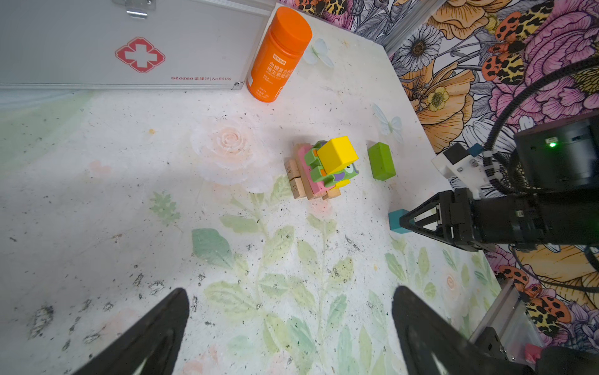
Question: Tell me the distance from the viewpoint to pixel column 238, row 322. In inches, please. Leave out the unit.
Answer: 8.3

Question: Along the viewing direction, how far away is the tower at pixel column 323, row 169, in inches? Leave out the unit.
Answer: 10.1

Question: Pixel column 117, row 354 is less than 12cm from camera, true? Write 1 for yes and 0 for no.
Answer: 1

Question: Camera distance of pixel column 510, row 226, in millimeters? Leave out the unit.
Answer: 248

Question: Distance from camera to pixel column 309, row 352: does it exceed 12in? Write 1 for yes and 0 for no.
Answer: 0

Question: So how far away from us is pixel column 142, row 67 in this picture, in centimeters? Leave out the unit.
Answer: 22.0

